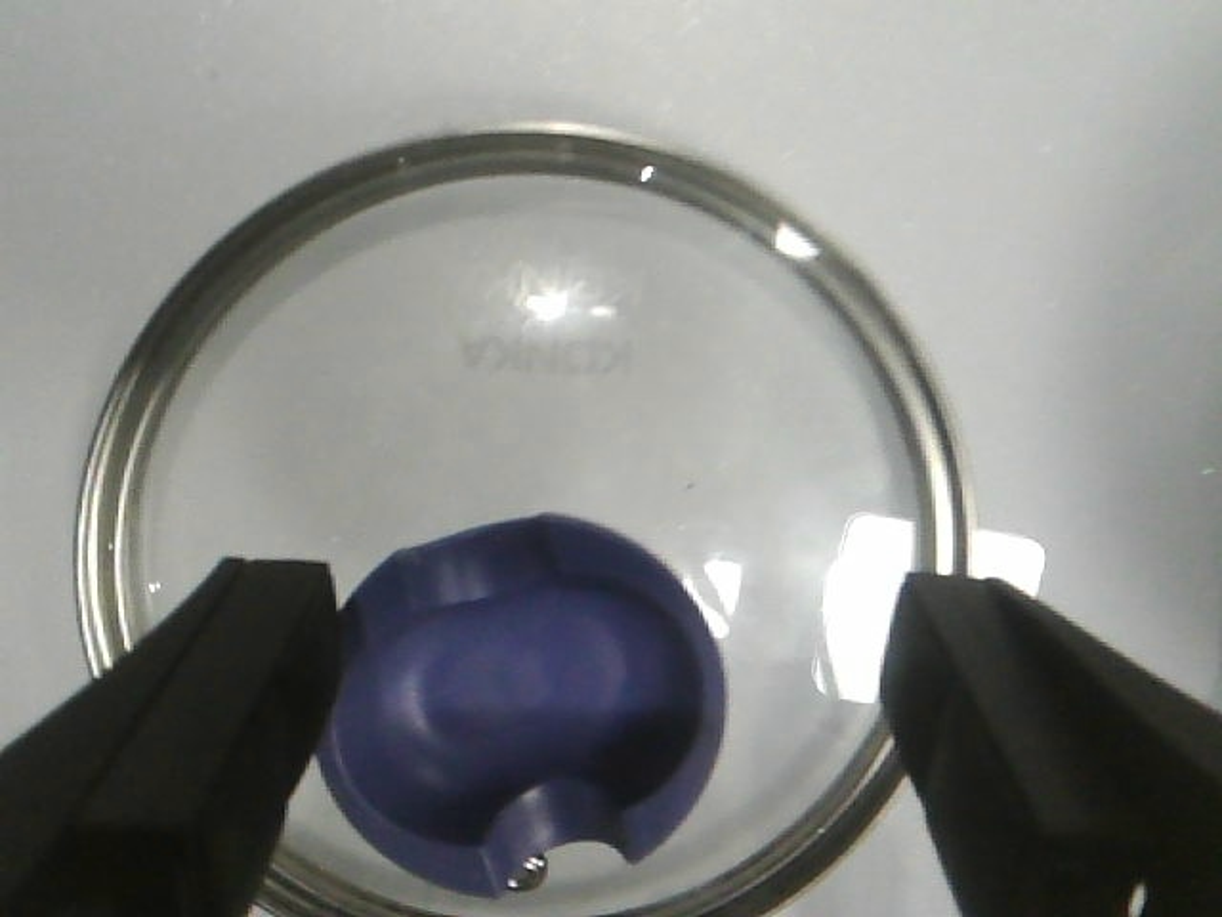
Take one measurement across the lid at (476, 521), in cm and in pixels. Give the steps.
Actual size ≈ 17.9 cm
Edge pixels: (81, 521), (967, 521)
Size in pixels = 967 - 81 = 886 px
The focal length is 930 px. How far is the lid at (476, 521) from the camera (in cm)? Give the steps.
Distance from the camera = focal length · actual size / size in pixels = 930 · 17.9 / 886 = 18.8 cm
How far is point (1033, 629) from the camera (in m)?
0.09
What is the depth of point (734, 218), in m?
0.18
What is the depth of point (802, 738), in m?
0.20
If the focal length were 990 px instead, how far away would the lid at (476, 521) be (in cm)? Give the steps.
Distance from the camera = focal length · actual size / size in pixels = 990 · 17.9 / 886 = 20.0 cm
